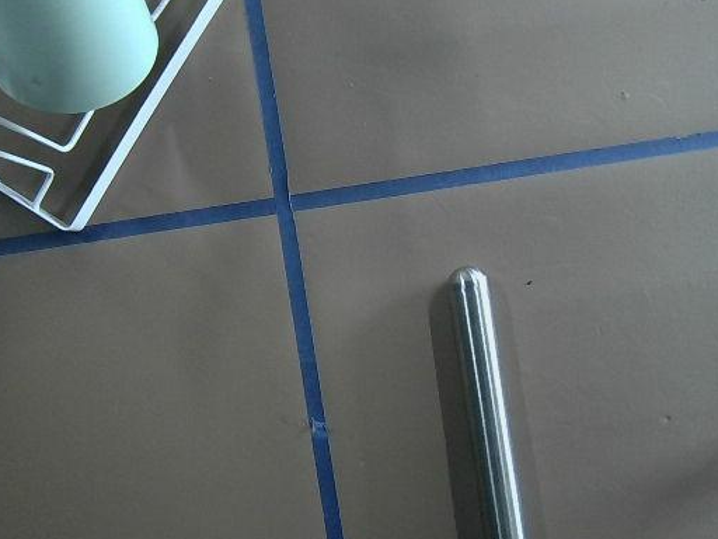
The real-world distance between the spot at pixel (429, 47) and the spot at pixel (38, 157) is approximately 9.3 inches.
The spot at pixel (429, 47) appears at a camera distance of 15.0 inches.
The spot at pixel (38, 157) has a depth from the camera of 15.1 inches.
